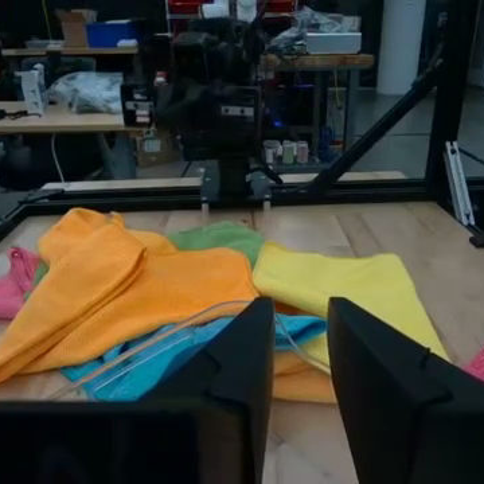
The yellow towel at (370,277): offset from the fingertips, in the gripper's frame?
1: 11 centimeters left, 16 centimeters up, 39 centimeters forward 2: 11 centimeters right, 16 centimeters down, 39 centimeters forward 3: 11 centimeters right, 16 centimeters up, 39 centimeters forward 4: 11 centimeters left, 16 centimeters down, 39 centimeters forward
2: 11 centimeters right, 16 centimeters down, 39 centimeters forward
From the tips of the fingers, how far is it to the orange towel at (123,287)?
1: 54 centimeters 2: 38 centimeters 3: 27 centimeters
2: 38 centimeters
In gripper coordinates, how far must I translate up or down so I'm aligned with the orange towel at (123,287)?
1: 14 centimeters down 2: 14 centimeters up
1: 14 centimeters down
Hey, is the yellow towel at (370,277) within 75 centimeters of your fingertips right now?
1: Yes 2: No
1: Yes
